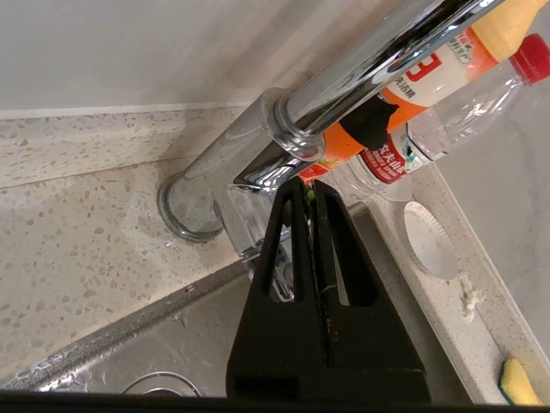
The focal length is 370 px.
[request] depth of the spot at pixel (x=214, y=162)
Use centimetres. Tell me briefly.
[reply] The spot at pixel (x=214, y=162) has a depth from the camera of 20.6 cm.
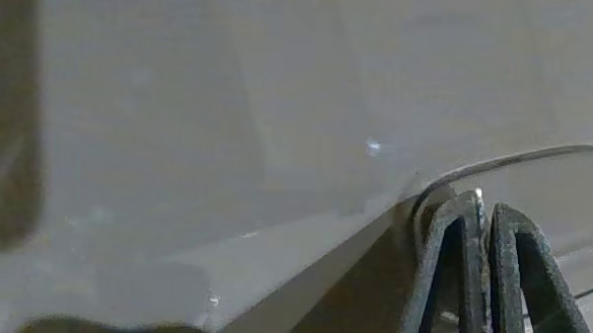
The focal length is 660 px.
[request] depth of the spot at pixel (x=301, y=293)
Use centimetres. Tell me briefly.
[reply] The spot at pixel (x=301, y=293) has a depth from the camera of 12.9 cm.
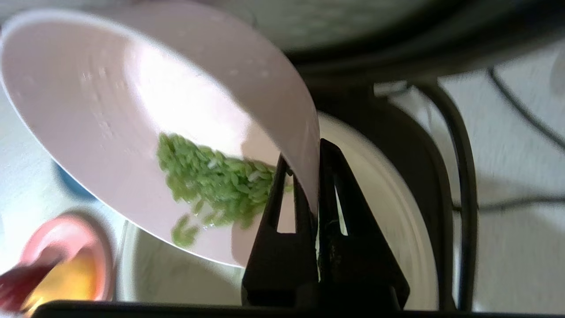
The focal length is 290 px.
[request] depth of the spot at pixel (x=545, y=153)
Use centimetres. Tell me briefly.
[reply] The spot at pixel (x=545, y=153) has a depth from the camera of 30.4 cm.
